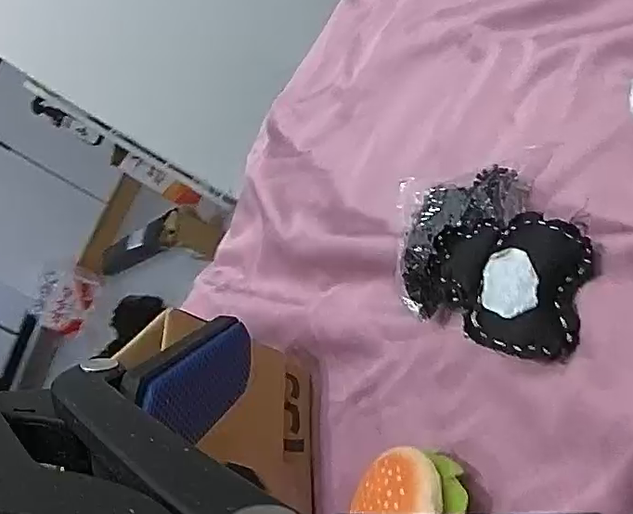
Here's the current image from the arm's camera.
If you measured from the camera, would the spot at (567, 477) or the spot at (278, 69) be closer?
spot at (567, 477)
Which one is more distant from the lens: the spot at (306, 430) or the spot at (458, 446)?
spot at (306, 430)
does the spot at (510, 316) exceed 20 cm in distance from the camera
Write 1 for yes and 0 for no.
1
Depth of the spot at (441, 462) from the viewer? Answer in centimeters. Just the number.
25.8
